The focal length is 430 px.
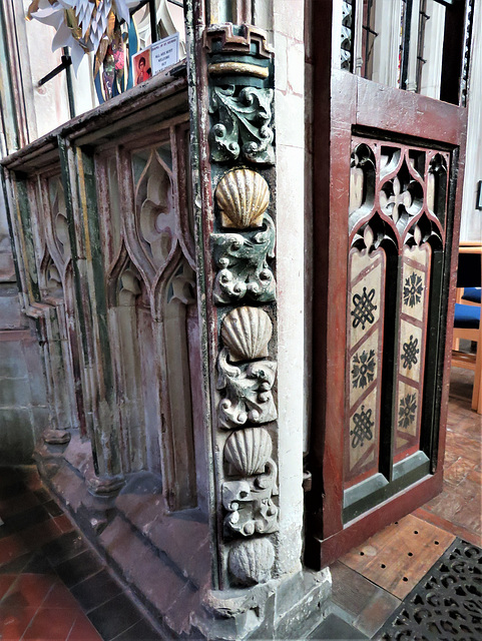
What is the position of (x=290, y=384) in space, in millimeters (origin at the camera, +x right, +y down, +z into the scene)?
(127, 164, 1102)

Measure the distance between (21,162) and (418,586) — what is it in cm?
228

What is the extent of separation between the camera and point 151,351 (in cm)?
165

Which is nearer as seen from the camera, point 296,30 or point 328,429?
point 296,30

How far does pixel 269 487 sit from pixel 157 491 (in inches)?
28.4

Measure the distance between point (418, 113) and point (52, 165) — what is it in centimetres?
148

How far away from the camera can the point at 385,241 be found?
1.47m

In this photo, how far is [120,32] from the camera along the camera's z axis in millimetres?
1521

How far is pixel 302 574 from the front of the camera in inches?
49.1

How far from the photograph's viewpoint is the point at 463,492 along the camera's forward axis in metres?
1.85

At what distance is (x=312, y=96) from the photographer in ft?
3.92

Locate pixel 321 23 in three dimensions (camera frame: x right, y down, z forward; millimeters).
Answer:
(214, -791, 1138)

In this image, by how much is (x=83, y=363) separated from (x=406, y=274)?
127 cm

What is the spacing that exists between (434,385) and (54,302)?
181 centimetres

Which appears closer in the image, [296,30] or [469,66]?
[296,30]

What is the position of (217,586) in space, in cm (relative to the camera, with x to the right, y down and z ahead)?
(-6, 69, 111)

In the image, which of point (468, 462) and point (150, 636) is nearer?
point (150, 636)

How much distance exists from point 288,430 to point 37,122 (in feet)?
7.14

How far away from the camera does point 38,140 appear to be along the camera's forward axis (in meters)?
1.69

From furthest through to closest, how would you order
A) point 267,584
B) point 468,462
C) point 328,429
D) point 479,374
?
1. point 479,374
2. point 468,462
3. point 328,429
4. point 267,584

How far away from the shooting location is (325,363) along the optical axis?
1319 mm

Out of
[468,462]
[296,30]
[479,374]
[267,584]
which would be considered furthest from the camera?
[479,374]

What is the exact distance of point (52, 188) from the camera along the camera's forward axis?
1.99 metres
